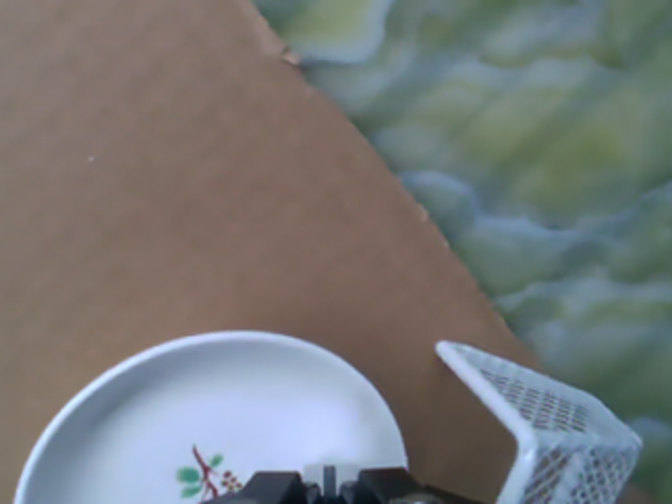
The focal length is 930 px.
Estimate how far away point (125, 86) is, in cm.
22.5
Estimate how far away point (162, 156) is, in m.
0.232
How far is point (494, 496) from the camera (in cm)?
28.8
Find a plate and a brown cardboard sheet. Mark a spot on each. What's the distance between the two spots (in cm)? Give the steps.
Plate: pixel (229, 405), depth ≈ 23.9 cm
Brown cardboard sheet: pixel (25, 177), depth ≈ 22.3 cm
Gap across the image ≈ 7.4 cm
Depth gap = 23.9 - 22.3 = 1.6 cm
Distance = sqrt(gap across the image^2 + depth gap^2) = sqrt(7.4^2 + 1.6^2) = 7.6 cm
